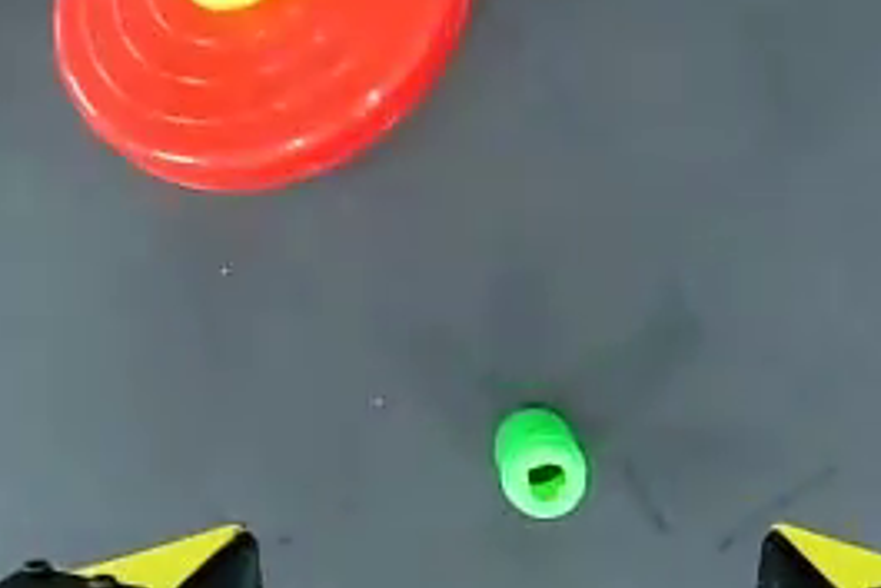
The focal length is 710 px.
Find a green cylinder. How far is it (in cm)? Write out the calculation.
Location: (540, 466)
Edges: (497, 477), (582, 448)
Size in pixels = √((582 - 497)² + (477 - 448)²) = 90 px
Physical size ≈ 2.5 cm
Depth = focal length × physical size / size in pixels = 710 × 2.5 / 90 = 19.7 cm
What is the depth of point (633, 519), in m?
0.249
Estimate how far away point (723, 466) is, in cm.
25.3
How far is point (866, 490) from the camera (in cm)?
25.7
